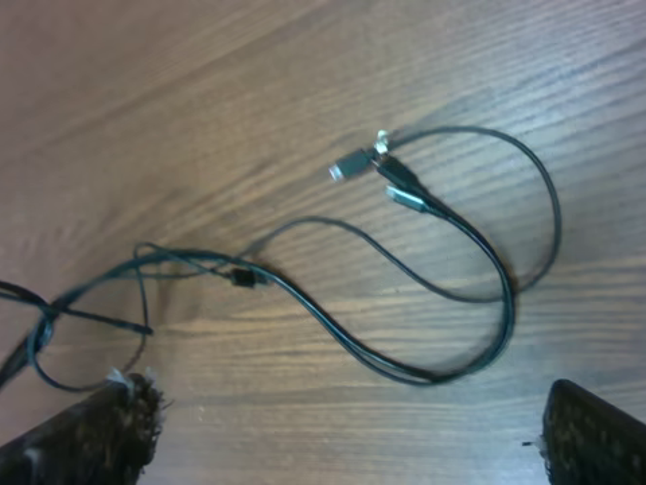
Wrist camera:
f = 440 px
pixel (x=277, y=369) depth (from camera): 377 mm
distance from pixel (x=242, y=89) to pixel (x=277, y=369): 235 mm
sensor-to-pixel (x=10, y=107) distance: 494 mm
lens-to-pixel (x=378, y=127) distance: 312 mm
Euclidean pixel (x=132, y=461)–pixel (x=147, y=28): 405 mm
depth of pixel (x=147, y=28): 397 mm
